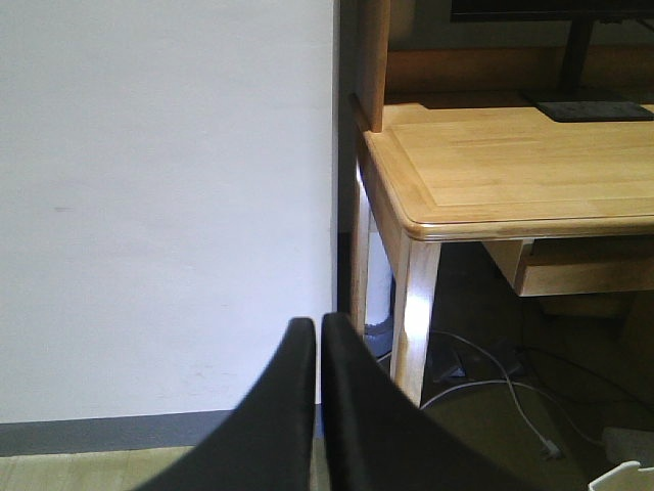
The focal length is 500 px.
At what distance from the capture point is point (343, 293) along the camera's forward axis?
1.253 m

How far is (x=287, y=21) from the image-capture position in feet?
2.360

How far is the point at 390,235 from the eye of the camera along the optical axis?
0.668 meters

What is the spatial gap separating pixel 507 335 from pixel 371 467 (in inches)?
60.86

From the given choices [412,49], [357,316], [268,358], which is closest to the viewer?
[412,49]

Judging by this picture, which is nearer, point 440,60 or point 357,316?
point 440,60

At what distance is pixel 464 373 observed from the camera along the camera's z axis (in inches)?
53.34

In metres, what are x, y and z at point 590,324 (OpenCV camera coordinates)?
(0.811, 0.297, 1.516)

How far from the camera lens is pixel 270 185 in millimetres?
845

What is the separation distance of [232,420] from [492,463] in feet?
0.119

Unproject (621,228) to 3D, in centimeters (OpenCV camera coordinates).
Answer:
(34.2, 0.5, 57.2)

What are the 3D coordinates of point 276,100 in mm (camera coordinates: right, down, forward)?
(-61, -189, 775)

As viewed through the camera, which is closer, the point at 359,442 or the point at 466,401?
the point at 359,442

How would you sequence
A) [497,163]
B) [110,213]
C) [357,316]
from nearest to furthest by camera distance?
[497,163] → [110,213] → [357,316]

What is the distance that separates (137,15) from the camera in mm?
700

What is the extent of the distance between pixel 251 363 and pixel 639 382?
40.17 inches

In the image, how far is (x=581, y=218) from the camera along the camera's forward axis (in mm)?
572

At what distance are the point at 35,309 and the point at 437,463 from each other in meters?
1.029

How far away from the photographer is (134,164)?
0.810m

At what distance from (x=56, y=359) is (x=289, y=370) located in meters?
1.065

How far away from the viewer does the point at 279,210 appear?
0.870 meters

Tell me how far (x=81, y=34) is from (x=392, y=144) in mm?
468

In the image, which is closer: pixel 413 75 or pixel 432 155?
pixel 432 155
